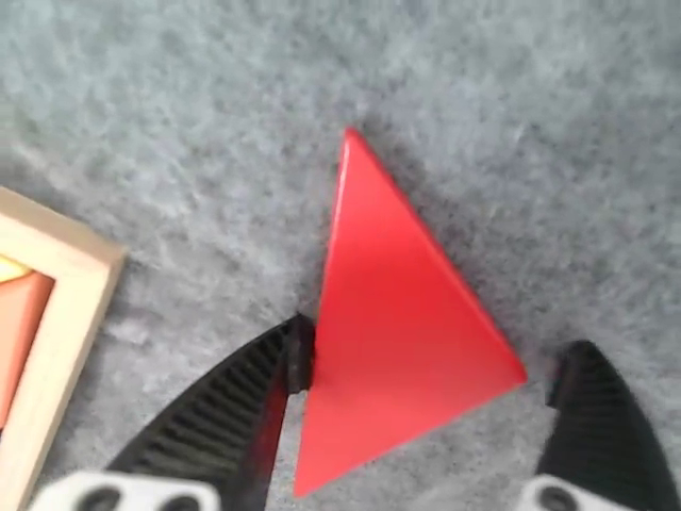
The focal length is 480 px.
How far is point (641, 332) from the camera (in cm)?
11.3
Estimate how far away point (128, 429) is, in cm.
13.3
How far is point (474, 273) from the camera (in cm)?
10.8
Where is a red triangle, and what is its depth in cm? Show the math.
Pixel: (412, 353)
Endpoints: (320, 312), (503, 337)
Size in pixels = sqrt((503 - 320)^2 + (337 - 312)^2) = 185 px
Physical size: about 4.1 cm
Depth = focal length * physical size / size in pixels = 480 * 4.1 / 185 = 10.6 cm
